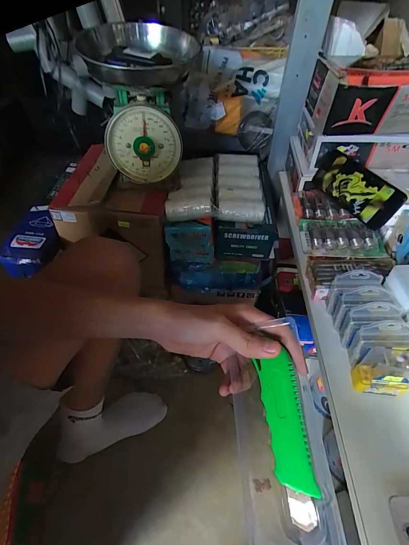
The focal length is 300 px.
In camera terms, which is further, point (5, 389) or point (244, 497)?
point (244, 497)

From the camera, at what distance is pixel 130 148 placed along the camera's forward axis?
22.12 inches

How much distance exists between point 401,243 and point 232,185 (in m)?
0.328

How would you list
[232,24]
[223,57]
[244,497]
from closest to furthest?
1. [244,497]
2. [223,57]
3. [232,24]

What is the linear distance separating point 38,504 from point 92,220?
1.823 ft

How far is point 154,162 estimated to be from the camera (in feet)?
1.925

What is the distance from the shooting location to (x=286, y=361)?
0.892 feet

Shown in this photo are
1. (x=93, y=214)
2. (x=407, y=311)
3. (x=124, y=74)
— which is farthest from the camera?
(x=93, y=214)

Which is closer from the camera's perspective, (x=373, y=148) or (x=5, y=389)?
(x=5, y=389)

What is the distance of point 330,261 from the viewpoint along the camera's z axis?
51.9 centimetres

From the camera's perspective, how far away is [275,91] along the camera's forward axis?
2.303 ft

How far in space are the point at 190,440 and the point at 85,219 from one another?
54.4cm

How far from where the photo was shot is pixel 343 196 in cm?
56.4

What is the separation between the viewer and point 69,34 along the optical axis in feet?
2.033

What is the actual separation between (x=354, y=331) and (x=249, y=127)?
54.3 cm

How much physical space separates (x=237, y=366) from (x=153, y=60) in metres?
0.470

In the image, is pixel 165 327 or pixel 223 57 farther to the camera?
pixel 223 57

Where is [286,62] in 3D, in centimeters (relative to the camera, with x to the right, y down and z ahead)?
(18.7, -47.7, 67.6)

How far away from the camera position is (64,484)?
59.9cm

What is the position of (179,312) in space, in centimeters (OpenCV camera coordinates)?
(-2.5, 4.0, 30.0)

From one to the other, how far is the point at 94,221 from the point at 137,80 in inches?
9.86

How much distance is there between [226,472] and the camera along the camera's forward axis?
64.8 centimetres

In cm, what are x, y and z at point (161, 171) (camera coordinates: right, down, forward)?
(-8.6, -20.1, 58.9)
